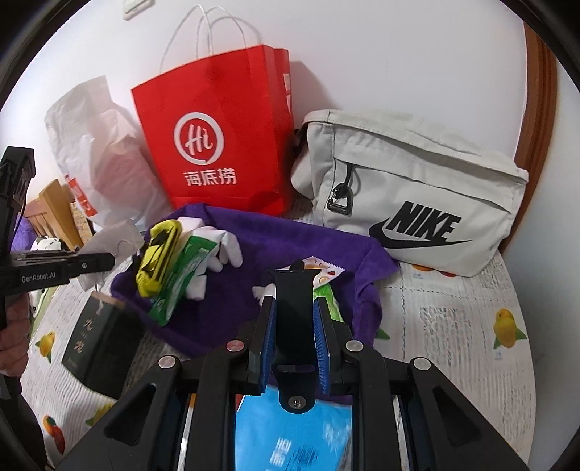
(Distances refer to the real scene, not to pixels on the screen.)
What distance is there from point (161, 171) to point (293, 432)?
1.342ft

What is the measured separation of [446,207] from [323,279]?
0.173m

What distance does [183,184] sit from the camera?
340mm

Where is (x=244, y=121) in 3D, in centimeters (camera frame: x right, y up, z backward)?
(-6.4, 16.1, -25.1)

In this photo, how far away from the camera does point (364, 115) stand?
215 mm

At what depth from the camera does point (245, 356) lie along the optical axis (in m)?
0.076

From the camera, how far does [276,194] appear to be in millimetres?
328

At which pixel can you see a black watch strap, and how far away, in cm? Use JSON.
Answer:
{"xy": [293, 290], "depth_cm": 12.8}

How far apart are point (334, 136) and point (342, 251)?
0.480ft

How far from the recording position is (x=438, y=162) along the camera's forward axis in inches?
8.34

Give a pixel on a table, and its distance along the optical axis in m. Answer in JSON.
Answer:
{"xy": [453, 326], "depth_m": 0.215}

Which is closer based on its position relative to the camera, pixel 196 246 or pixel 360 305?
pixel 360 305

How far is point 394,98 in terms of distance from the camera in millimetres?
288

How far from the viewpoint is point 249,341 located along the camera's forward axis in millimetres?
85

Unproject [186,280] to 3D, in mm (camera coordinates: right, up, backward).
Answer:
(-128, -40, -240)

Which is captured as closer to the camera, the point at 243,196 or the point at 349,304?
the point at 349,304

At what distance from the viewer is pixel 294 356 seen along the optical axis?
4.32 inches

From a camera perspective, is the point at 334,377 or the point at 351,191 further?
the point at 351,191

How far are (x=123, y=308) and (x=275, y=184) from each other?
0.265m
